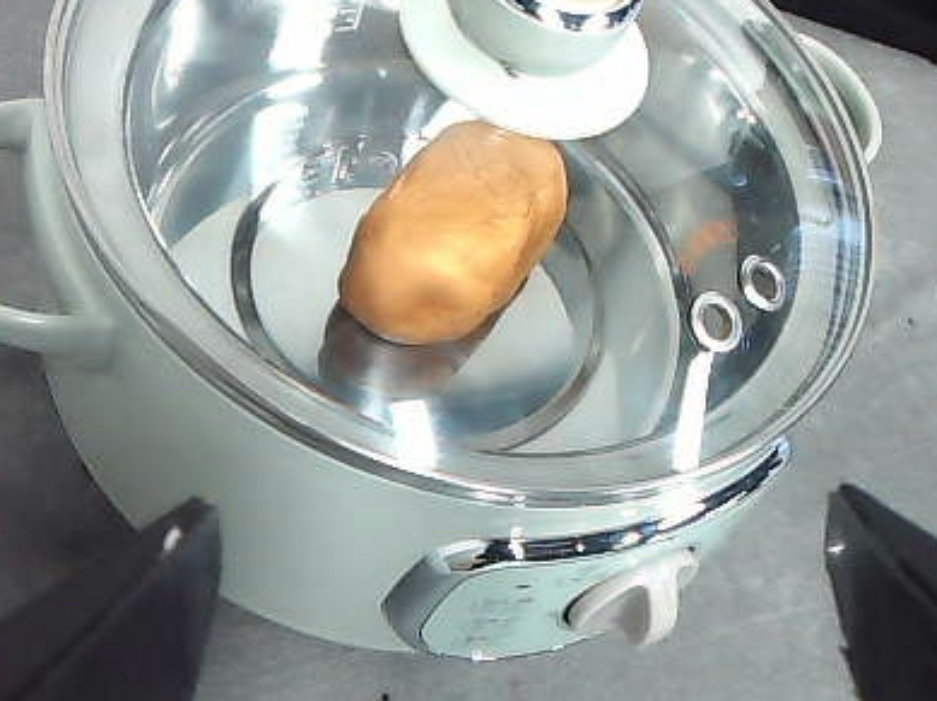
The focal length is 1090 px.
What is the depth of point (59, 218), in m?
0.27
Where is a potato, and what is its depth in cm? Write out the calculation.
Position in the image: (463, 225)
Edge pixels: (390, 184), (521, 282)
Apparent span = √((521 − 390)² + (282 − 184)²) = 164 px
Real span ≈ 5.2 cm
Depth = focal length × real span ÷ apparent span = 1090 × 5.2 ÷ 164 = 34.6 cm
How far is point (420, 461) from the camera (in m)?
0.25
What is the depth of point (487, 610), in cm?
28.8
